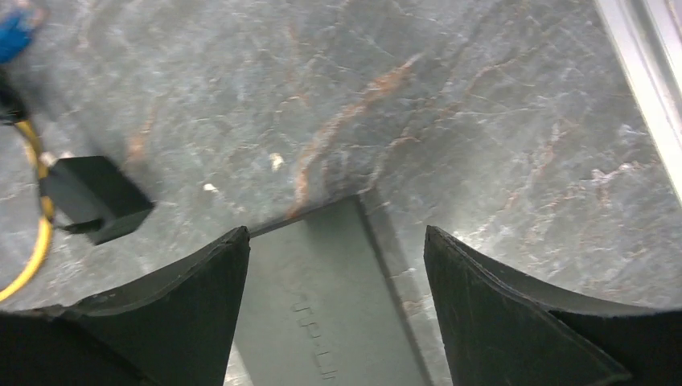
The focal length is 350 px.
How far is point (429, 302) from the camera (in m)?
0.208
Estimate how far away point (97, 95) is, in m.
0.222
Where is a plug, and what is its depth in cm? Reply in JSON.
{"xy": [93, 193], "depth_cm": 19.7}
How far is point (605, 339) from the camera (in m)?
0.049
